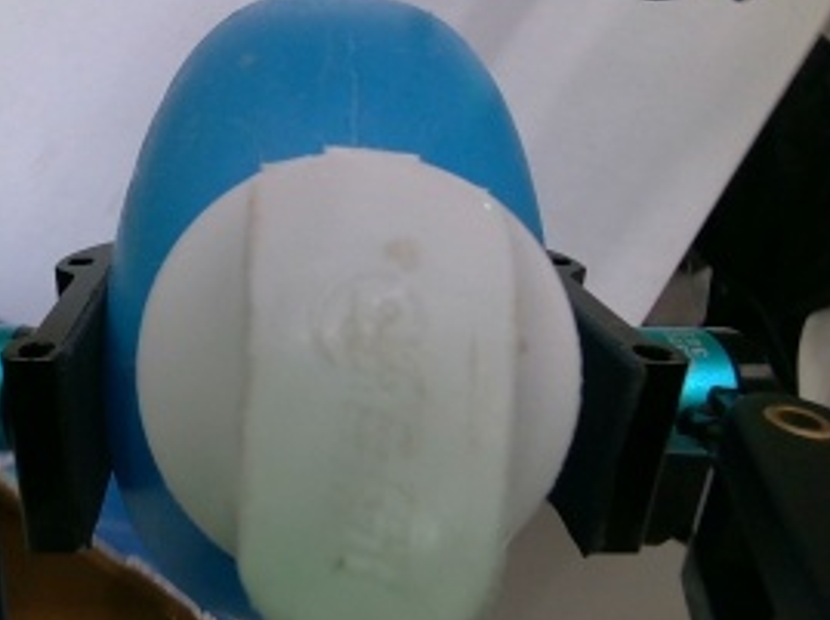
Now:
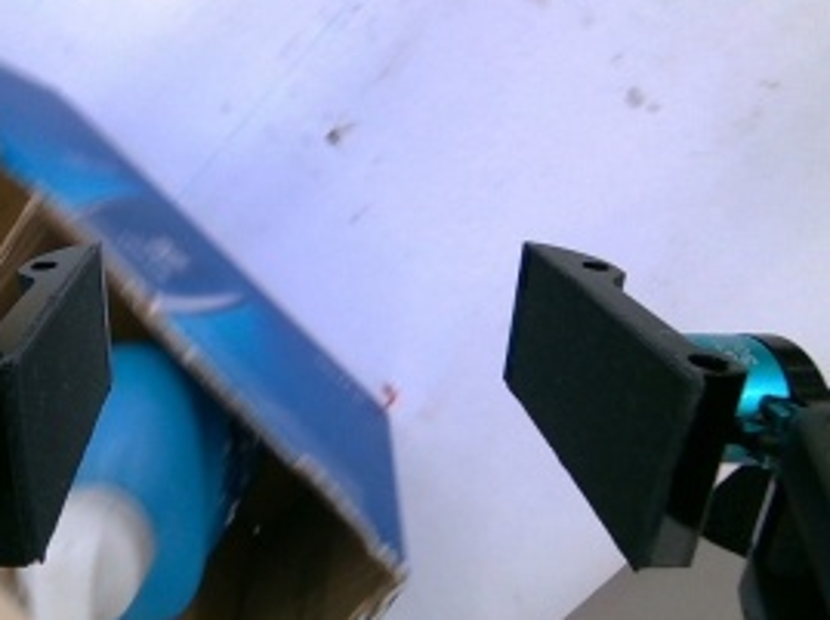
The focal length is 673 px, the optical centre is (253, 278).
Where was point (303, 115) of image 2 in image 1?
hidden
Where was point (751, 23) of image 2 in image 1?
hidden
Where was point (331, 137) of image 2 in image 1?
hidden
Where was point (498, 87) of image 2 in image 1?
hidden
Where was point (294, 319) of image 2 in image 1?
hidden
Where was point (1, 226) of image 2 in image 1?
out of view
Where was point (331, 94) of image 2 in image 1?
hidden
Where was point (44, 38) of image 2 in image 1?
out of view
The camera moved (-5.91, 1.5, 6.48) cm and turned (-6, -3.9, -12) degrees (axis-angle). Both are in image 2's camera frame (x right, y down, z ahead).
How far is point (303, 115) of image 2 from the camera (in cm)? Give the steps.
Match in image 1: hidden, so can't triangulate
Depth by eye ≈ 34.0 cm
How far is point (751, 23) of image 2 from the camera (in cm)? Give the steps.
Match in image 1: hidden, so can't triangulate
Depth by eye ≈ 30.8 cm
